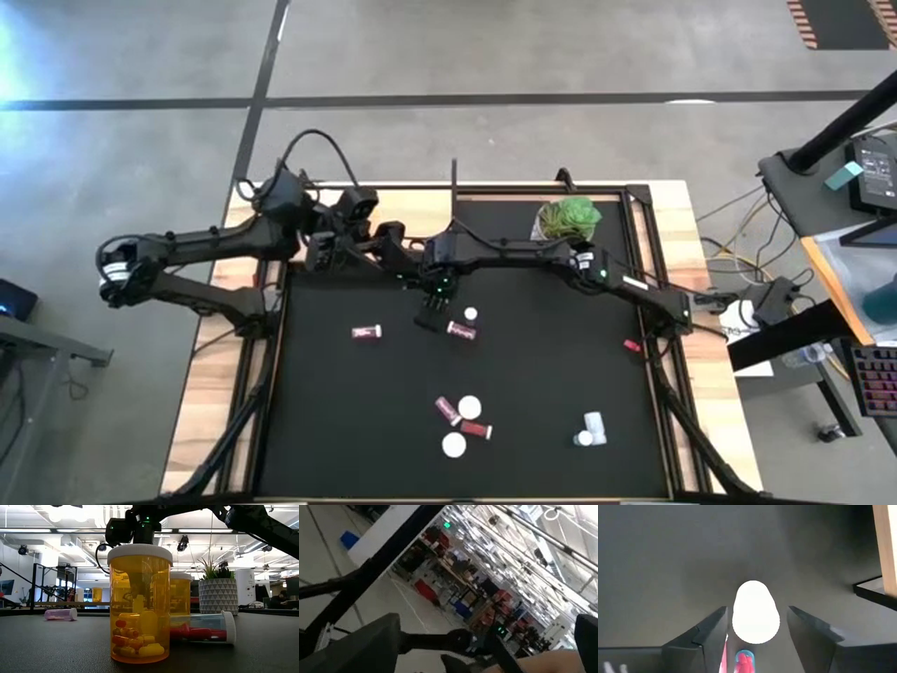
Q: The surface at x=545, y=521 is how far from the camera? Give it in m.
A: Looks like 4.89 m.
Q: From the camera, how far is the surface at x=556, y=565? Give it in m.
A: The surface at x=556, y=565 sits about 5.08 m away.
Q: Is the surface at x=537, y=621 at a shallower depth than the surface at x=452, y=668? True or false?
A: false
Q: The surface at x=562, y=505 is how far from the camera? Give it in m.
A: The camera is 4.27 m from the surface at x=562, y=505.
